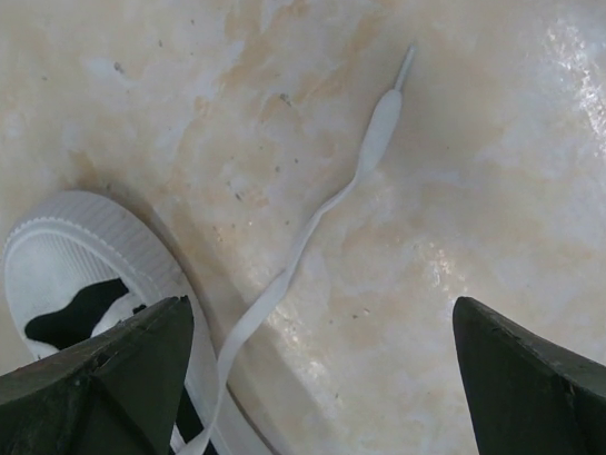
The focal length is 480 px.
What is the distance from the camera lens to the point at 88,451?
0.284ft

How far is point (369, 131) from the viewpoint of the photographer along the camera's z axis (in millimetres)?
208

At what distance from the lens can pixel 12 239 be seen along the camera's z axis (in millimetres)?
232

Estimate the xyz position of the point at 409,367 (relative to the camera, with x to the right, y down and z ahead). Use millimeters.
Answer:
(53, 70, 234)

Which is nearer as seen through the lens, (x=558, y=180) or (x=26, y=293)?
(x=558, y=180)

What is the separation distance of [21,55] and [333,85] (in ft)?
0.530

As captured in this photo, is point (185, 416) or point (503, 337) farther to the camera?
point (185, 416)

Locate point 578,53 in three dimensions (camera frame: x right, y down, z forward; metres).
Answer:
(0.104, -0.066, 0.176)

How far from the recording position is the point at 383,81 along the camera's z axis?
200mm

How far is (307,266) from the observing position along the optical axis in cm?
23.6

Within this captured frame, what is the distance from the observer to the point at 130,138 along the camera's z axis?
0.803 ft

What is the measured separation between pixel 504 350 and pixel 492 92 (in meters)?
0.122

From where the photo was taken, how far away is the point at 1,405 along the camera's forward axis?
0.226ft

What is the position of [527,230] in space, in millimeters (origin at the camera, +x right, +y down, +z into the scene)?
(96, 1, 199)

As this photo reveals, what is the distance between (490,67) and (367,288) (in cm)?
11.1

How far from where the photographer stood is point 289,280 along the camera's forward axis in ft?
0.789

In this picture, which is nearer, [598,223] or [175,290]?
[598,223]

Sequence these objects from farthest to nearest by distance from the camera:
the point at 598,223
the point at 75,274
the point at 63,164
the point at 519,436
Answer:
1. the point at 63,164
2. the point at 75,274
3. the point at 598,223
4. the point at 519,436

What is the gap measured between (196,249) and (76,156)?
0.080m

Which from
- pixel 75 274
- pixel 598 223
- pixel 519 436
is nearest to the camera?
pixel 519 436

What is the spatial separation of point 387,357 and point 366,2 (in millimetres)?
162

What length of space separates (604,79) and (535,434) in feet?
0.486

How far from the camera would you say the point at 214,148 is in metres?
0.233
